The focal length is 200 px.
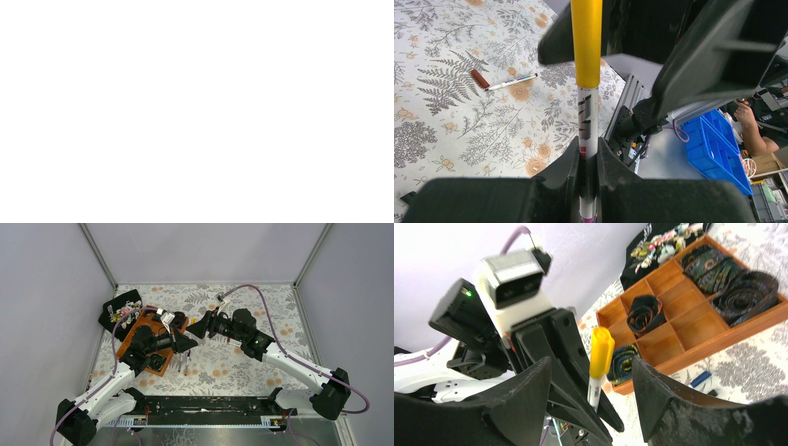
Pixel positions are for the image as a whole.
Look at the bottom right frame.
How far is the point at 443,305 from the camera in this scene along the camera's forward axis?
209 mm

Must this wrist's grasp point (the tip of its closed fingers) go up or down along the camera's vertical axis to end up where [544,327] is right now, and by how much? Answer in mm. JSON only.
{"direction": "up", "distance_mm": 27}

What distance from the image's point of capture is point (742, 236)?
46.2 cm

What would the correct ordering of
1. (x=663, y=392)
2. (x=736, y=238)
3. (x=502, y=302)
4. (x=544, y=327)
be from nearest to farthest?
(x=663, y=392)
(x=502, y=302)
(x=544, y=327)
(x=736, y=238)

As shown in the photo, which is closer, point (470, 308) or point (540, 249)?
point (540, 249)

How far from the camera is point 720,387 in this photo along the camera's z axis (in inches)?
14.17

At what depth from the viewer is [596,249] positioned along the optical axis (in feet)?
2.211

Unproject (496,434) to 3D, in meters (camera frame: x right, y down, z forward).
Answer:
(-0.031, 0.032, 0.065)

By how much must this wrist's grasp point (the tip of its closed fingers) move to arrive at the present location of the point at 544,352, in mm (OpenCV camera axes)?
(-41, -3, 26)

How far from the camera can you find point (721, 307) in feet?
1.204

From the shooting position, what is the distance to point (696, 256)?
505 millimetres

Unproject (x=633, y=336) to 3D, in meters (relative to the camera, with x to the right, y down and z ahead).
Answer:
(0.097, -0.002, 0.477)

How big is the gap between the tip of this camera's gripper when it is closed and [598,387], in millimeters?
23

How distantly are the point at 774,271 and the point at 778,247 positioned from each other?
58mm

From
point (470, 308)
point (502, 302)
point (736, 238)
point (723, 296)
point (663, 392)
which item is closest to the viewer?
point (663, 392)

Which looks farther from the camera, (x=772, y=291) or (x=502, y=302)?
(x=772, y=291)

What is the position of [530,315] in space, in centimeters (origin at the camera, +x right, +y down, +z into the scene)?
(-5.8, -2.0, 19.0)

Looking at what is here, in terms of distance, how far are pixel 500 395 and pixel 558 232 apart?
623 mm

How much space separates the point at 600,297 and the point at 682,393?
65.5cm

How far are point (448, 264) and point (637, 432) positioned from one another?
24.82 inches

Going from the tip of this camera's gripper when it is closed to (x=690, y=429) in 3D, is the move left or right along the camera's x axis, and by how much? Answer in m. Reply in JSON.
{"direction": "right", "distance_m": 0.030}

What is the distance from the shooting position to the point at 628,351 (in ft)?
1.522

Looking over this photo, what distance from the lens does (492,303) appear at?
0.168 m

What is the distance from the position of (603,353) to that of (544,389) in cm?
4.3

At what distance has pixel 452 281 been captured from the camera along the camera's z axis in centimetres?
55.8

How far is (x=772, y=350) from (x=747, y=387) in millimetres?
75

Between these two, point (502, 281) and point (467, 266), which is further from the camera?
point (467, 266)
